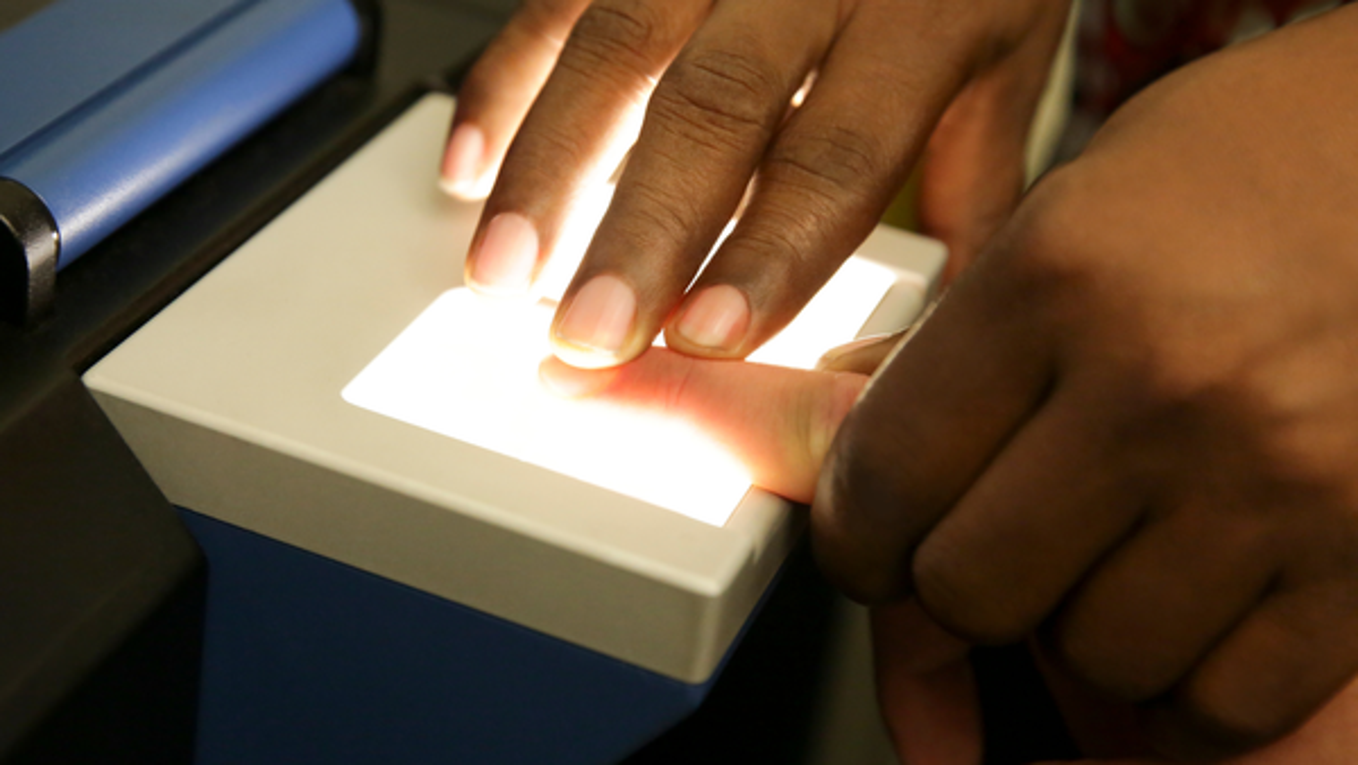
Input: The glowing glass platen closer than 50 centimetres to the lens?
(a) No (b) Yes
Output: b
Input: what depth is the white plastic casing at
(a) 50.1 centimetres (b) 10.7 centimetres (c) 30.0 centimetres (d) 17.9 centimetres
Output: c
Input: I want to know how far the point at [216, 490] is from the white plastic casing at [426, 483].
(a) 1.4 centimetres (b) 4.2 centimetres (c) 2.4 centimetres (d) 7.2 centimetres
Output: b
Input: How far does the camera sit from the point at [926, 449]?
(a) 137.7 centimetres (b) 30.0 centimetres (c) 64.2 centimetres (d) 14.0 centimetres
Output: b
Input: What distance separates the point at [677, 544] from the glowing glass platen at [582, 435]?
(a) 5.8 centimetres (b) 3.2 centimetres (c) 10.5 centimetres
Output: b
